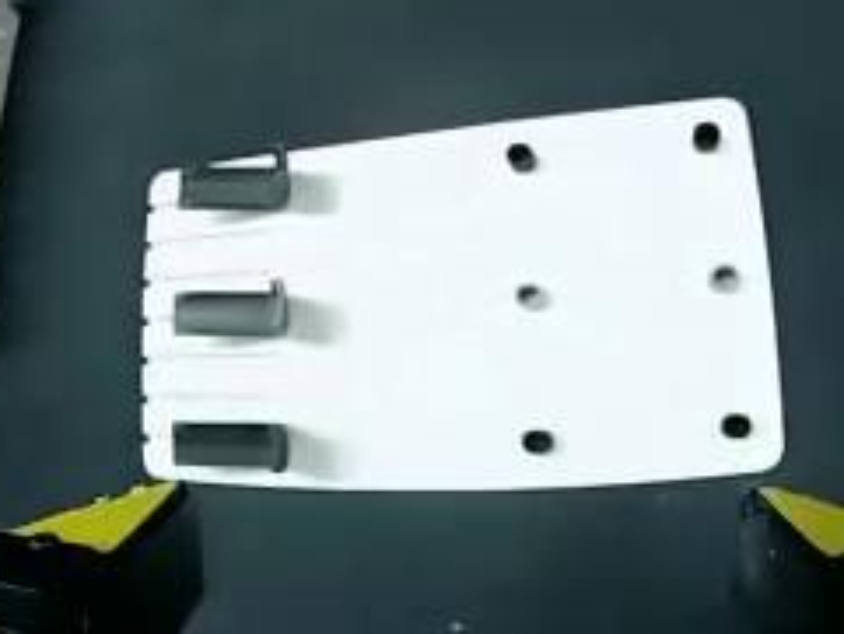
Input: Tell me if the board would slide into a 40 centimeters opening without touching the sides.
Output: Yes
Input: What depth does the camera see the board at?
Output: 31.8 centimeters
